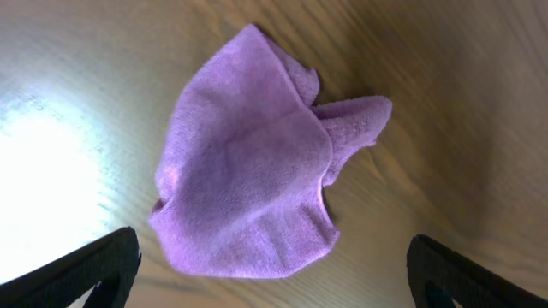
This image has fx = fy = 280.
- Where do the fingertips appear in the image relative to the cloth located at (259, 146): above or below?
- Below.
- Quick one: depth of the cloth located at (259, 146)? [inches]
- Approximately 8in.
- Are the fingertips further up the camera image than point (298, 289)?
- Yes.
